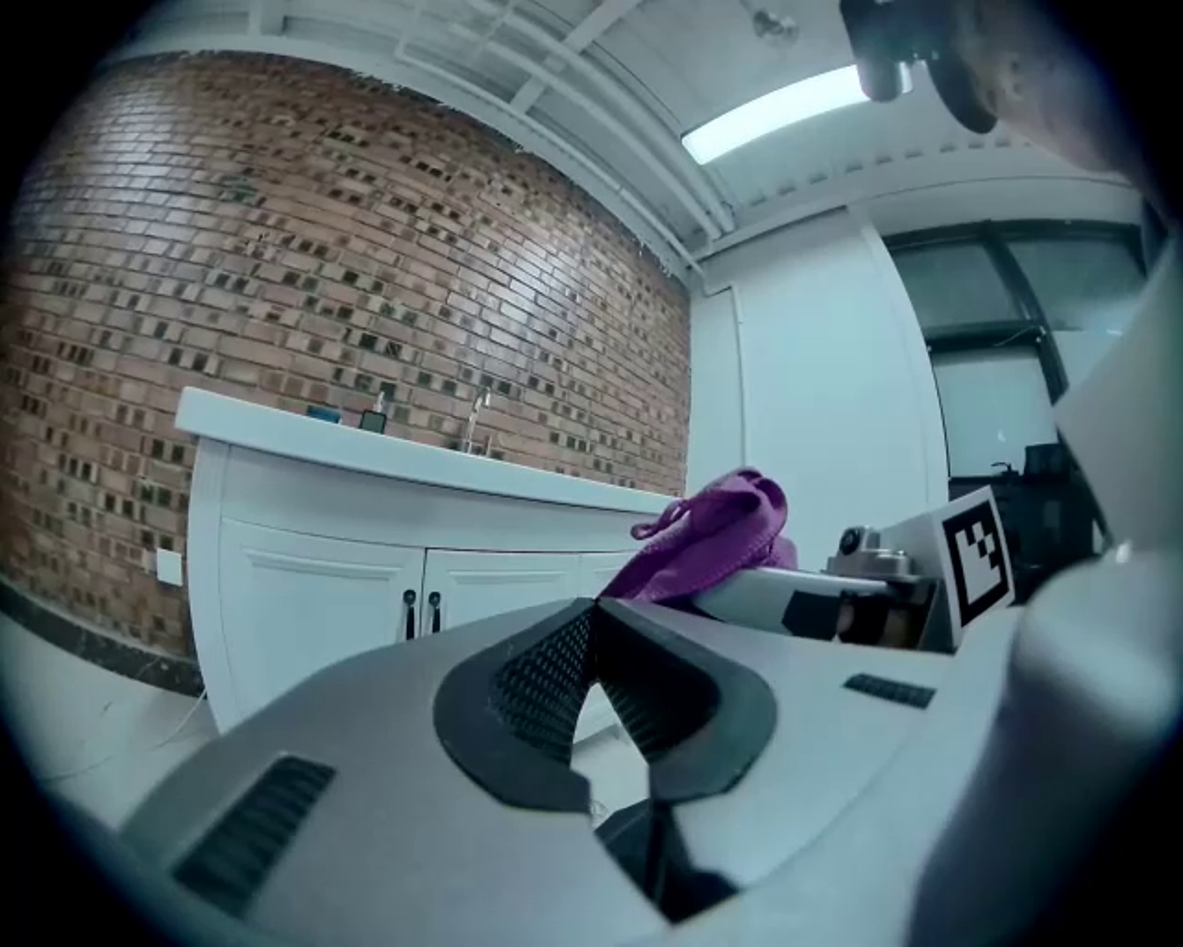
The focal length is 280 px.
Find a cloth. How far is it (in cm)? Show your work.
Pixel: (712, 537)
Opposite edges: (678, 500), (708, 588)
Size in the image = √((708 − 678)² + (588 − 500)²) = 93 px
Actual size ≈ 4.0 cm
Depth = focal length × actual size ÷ size in the image = 280 × 4.0 ÷ 93 = 12.0 cm
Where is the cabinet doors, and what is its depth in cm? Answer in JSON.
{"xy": [416, 602], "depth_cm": 34.3}
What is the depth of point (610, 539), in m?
0.60
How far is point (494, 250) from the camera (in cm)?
88.1
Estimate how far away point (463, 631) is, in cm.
7.6
